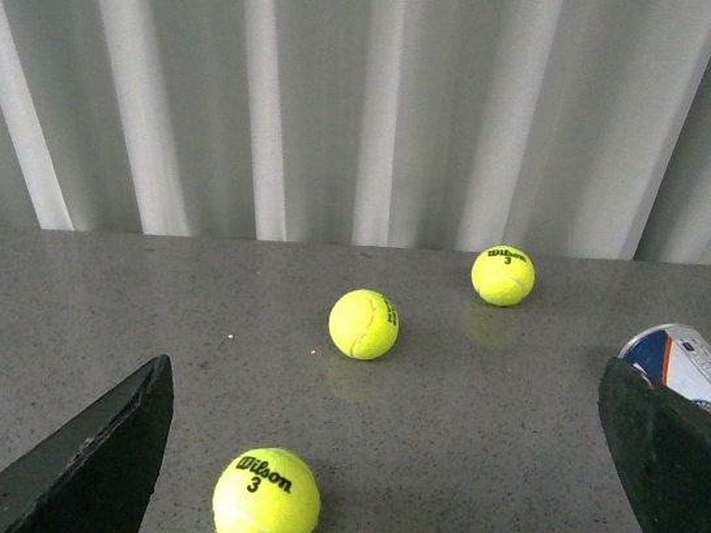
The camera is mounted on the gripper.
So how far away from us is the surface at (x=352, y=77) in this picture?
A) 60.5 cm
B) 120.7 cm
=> A
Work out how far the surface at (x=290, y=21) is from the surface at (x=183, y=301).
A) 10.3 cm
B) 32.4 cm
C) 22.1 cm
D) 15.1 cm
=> B
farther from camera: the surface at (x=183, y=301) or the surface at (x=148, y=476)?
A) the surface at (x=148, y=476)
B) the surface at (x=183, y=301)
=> B
